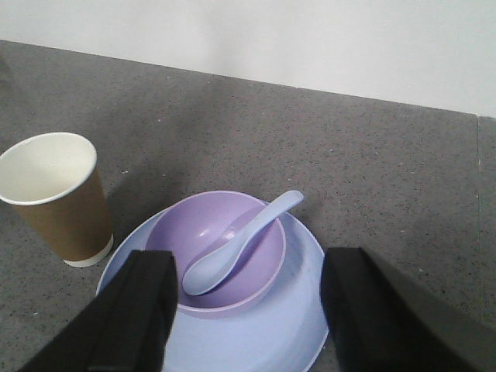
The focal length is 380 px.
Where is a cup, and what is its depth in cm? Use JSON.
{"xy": [54, 197], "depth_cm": 33.6}
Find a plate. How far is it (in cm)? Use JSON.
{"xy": [256, 333], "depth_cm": 35.2}
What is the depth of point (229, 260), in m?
0.39
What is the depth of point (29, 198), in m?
0.38
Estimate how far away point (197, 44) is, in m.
0.67
